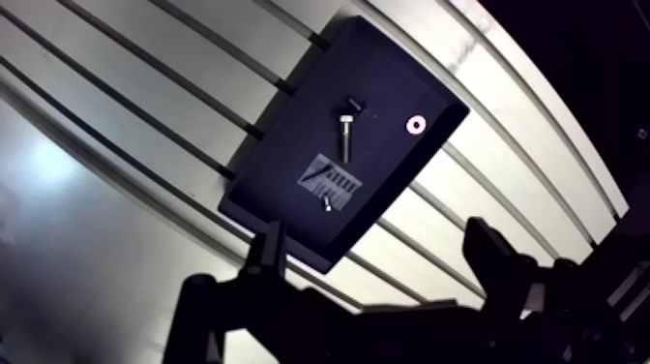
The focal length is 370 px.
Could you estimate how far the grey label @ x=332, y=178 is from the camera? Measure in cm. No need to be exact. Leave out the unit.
34
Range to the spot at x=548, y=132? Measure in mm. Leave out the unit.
326
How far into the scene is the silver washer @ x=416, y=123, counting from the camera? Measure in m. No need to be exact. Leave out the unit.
0.32
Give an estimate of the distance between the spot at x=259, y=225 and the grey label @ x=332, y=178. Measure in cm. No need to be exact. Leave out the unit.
8
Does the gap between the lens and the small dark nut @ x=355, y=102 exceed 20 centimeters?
yes
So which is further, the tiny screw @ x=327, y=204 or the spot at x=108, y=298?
spot at x=108, y=298
